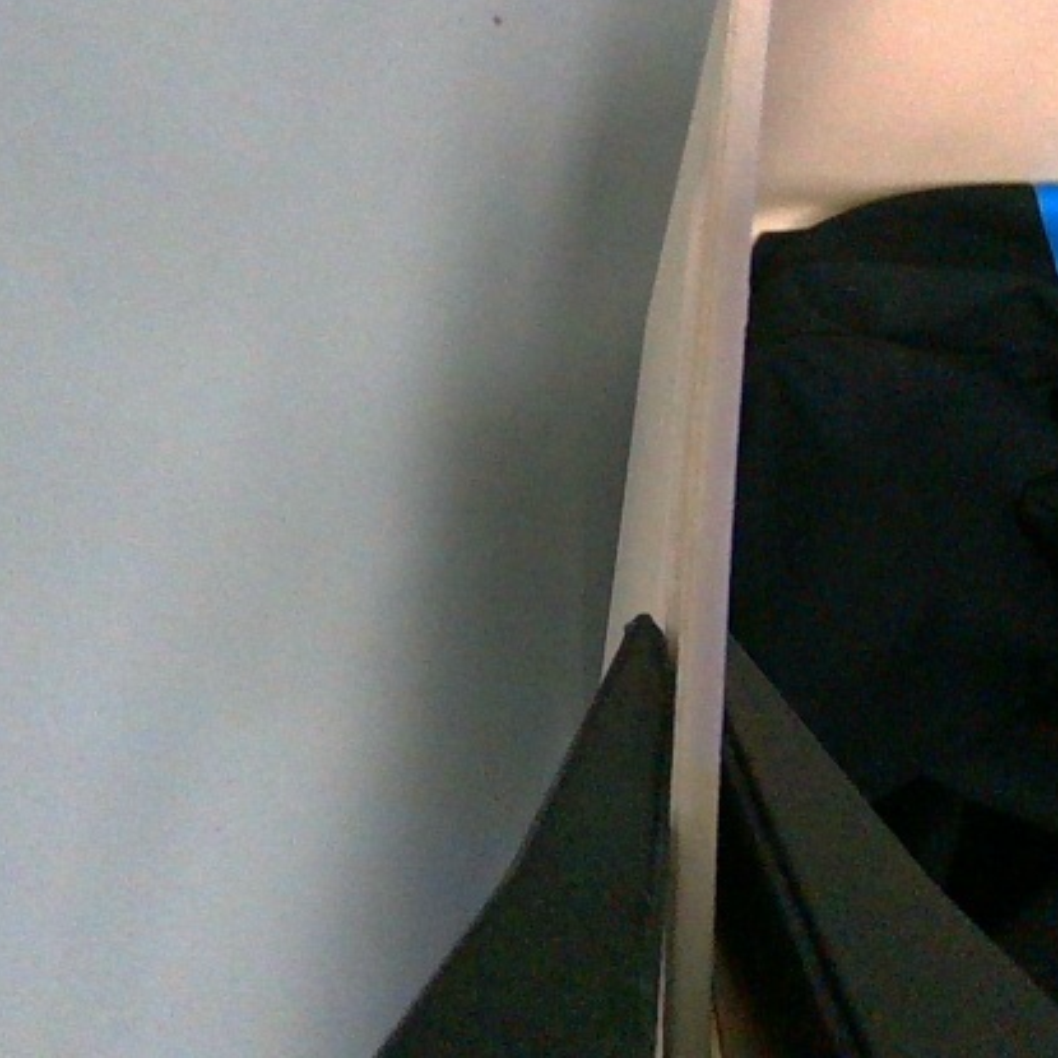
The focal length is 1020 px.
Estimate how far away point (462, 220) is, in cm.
29.9
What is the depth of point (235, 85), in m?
0.307
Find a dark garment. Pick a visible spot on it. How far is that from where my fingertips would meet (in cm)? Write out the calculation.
Where the fingertips would meet: at (669, 646), depth ~ 10.2 cm
Dark garment: at (1056, 579), depth ~ 24.7 cm
Forward = object depth - fingertip depth = 24.7 - 10.2 = 14.5 cm
Right of the fingertips ~ 10.9 cm
Down from the fingertips ~ 1.0 cm
Total distance = sqrt(forward**2 + right**2 + down**2) = sqrt(14.5**2 + 10.9**2 + 1.0**2) = 18.2 cm
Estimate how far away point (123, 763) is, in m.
0.270
